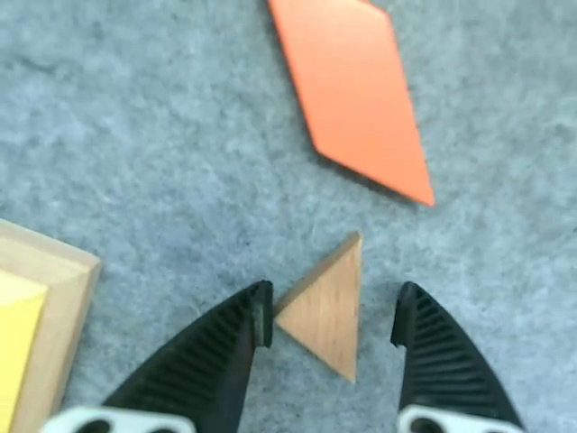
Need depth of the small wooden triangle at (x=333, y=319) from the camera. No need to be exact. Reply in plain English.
The distance from the camera to the small wooden triangle at (x=333, y=319) is 12 cm.
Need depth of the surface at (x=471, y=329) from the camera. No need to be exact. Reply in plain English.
The distance from the camera to the surface at (x=471, y=329) is 13 cm.
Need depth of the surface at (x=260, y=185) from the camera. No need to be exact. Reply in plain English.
The distance from the camera to the surface at (x=260, y=185) is 11 cm.
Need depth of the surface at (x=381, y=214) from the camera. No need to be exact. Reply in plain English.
The distance from the camera to the surface at (x=381, y=214) is 12 cm.
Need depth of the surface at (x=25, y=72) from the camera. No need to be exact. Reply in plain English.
The distance from the camera to the surface at (x=25, y=72) is 10 cm.
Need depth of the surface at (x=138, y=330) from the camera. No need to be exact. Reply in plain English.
The distance from the camera to the surface at (x=138, y=330) is 13 cm.
